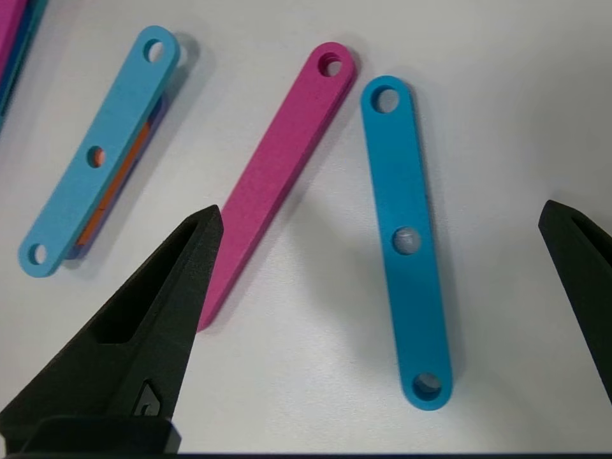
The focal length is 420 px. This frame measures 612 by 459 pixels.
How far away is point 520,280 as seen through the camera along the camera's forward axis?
5.26 inches

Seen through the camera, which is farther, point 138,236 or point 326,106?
point 138,236

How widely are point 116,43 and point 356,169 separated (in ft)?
0.41

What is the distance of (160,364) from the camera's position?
8.8cm

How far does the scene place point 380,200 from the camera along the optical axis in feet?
0.47

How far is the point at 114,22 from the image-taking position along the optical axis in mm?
195

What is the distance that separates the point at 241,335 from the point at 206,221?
0.07 meters

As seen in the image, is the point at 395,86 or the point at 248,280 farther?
the point at 248,280

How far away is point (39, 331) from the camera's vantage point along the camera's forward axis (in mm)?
205

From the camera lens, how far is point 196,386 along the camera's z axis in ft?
0.58

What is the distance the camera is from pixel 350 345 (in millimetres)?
153

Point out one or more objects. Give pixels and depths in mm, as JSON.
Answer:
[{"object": "pink strip", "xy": [276, 185], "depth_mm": 158}, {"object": "blue strip", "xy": [407, 242], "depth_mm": 146}]

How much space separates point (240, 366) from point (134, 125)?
0.349ft

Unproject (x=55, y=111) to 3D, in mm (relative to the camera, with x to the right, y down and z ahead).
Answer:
(-115, -55, 205)

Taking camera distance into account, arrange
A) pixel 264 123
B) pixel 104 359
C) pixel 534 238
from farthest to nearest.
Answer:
pixel 264 123
pixel 534 238
pixel 104 359

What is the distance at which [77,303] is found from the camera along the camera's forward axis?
19.8 cm

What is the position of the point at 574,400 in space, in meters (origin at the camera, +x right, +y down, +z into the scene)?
(0.088, 0.056, 0.127)

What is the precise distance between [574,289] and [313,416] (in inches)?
4.08
